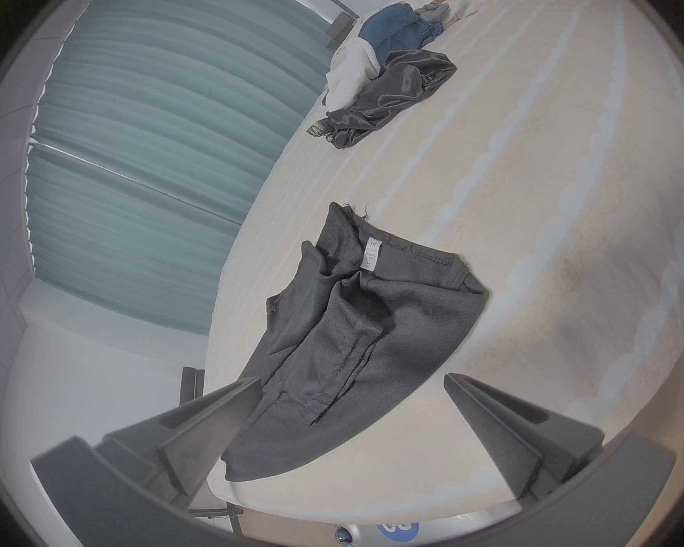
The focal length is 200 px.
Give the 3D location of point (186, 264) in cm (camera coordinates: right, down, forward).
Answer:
(-150.8, -9.3, 165.7)

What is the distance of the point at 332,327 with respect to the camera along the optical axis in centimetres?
14.9

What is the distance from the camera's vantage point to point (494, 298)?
0.327 ft

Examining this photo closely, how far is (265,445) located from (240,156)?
1.693m

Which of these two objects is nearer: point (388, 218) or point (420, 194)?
point (420, 194)

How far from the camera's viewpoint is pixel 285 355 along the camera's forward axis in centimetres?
23.7

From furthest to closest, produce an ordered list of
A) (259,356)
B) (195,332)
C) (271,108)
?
(195,332) → (271,108) → (259,356)

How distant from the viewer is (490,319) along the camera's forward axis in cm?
9.8

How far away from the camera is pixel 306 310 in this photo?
206 millimetres

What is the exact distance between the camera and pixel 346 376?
0.151 m

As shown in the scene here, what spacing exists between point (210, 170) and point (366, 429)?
1.795 metres

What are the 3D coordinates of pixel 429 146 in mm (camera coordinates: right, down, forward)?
(91, -133, 179)

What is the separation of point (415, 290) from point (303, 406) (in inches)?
6.16

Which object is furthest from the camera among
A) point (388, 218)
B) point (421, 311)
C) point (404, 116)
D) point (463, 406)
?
point (404, 116)

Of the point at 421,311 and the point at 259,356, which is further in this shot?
the point at 259,356

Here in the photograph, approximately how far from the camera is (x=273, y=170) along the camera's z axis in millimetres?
1105

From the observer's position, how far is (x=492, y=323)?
9.6cm

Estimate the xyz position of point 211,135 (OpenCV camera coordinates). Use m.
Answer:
(-0.948, -1.006, 1.128)

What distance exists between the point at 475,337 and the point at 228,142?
1.750 metres

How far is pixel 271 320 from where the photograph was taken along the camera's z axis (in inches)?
11.12

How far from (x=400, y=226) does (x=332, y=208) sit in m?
0.092

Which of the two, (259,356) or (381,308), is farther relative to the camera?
(259,356)

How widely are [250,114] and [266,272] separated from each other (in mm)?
1409
